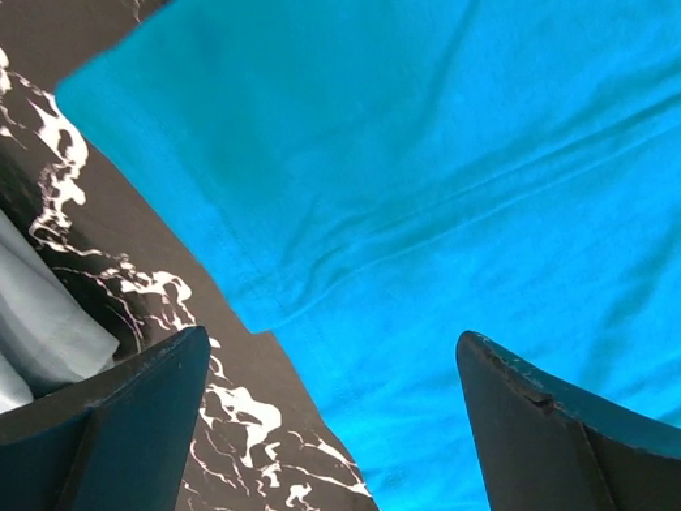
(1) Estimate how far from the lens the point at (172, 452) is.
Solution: 12 cm.
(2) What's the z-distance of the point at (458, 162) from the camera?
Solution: 18 cm.
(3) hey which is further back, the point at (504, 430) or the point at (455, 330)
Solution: The point at (455, 330).
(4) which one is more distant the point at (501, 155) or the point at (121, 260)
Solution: The point at (121, 260).
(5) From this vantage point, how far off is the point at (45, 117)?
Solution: 19 cm.
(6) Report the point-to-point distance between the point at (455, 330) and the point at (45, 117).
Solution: 18 cm.
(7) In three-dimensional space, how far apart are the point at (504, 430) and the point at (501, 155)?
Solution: 10 cm.
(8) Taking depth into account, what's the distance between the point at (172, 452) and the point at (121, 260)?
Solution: 12 cm.
